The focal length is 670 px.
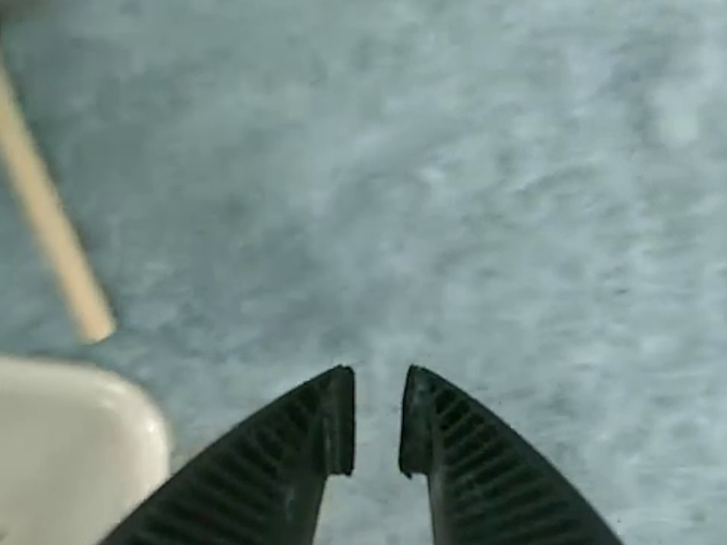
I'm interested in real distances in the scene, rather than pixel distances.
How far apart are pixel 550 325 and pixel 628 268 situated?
0.020m

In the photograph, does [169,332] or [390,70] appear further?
[169,332]

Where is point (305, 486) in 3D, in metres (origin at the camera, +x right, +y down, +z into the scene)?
(-0.009, 0.033, 0.105)

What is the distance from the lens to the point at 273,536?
88 millimetres

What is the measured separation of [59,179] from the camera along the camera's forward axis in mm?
144

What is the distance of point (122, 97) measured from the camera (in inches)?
5.37

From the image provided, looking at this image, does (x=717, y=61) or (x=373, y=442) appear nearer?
(x=717, y=61)

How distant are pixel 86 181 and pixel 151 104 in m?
0.022

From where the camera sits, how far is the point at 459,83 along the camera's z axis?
0.419 feet

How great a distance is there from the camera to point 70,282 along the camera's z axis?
146mm

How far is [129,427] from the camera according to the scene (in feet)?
0.512

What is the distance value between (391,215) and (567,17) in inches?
1.98

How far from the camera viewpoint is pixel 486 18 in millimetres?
124

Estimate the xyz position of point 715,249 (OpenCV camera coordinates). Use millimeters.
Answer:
(71, -5, 132)

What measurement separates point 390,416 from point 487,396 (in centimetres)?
2.3

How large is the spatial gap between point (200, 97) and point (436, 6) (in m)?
0.049

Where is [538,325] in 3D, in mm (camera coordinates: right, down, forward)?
(37, 11, 141)

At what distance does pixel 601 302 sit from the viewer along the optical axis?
138mm

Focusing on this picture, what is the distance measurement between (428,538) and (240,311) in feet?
0.233

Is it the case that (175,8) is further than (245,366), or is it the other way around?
(245,366)

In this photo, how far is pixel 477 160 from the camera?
132mm
